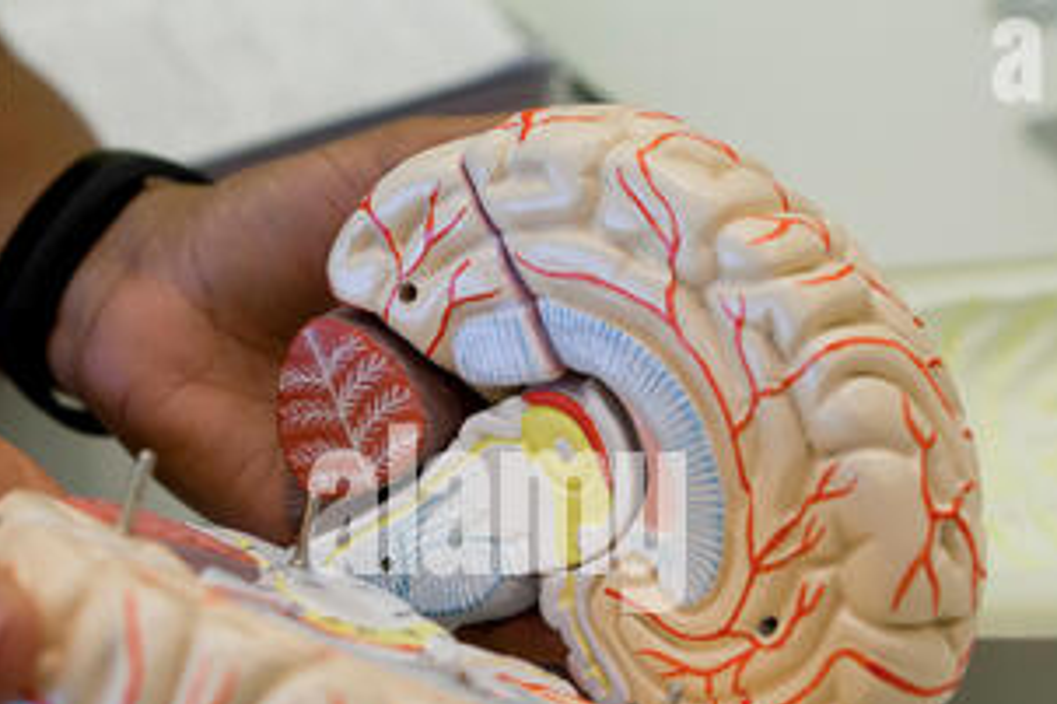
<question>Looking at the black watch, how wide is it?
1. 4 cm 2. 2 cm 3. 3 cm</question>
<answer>2</answer>
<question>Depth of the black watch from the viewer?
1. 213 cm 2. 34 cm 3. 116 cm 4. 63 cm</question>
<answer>4</answer>
